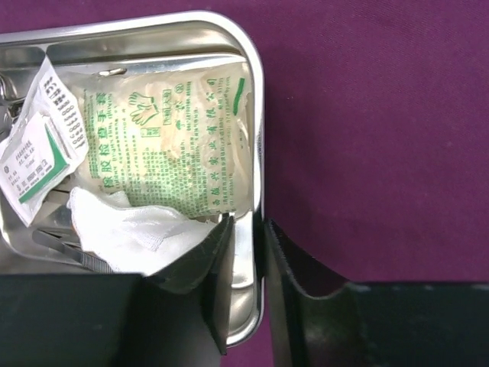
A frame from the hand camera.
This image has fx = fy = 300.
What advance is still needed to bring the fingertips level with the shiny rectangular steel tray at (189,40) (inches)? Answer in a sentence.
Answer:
Depth-wise, along the approach, the shiny rectangular steel tray at (189,40) lies in front of the fingers by 3 inches.
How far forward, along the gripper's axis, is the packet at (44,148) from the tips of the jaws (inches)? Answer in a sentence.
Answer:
Counting only the direction the gripper points, the packet at (44,148) is ahead of the jaw tips by 2 inches.
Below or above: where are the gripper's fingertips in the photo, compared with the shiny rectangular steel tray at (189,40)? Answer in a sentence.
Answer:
The gripper's fingertips appear below the shiny rectangular steel tray at (189,40) in the photo.
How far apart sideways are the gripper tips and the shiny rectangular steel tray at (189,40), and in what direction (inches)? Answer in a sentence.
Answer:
I need to move sideways to line up with the shiny rectangular steel tray at (189,40), and the move is 1 inch left.
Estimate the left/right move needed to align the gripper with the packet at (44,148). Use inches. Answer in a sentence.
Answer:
For the fingers to line up with the packet at (44,148), the hand should shift 5 inches left.
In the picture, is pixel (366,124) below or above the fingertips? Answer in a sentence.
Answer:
In the picture, pixel (366,124) is above the fingertips.
